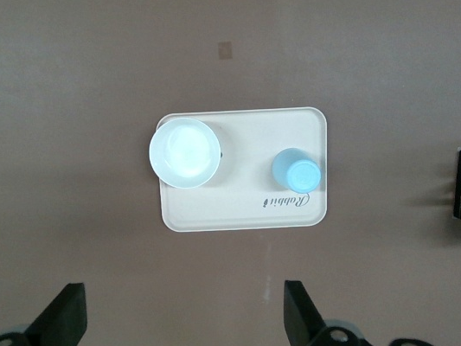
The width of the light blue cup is 6.1 cm.
